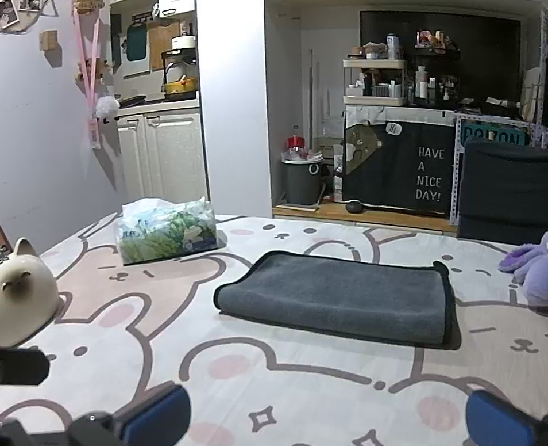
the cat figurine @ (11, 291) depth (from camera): 0.51 meters
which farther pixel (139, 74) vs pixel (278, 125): pixel (139, 74)
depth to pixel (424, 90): 2.09 meters
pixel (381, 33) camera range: 2.35 meters
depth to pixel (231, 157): 2.56 meters
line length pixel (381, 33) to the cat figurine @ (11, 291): 2.42 meters
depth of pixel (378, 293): 0.55 meters
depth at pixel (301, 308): 0.52 meters
